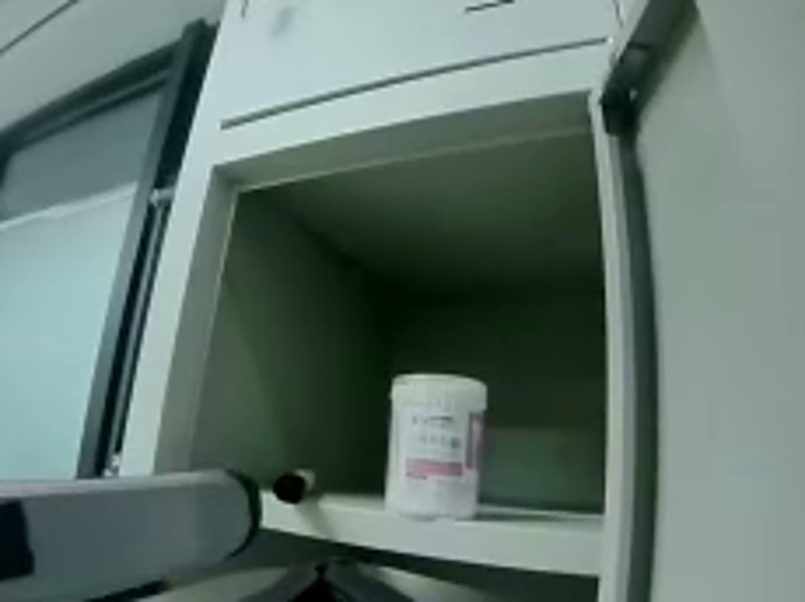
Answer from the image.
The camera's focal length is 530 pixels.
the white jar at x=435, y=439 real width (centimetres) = 5.0
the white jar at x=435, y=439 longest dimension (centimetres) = 7.6
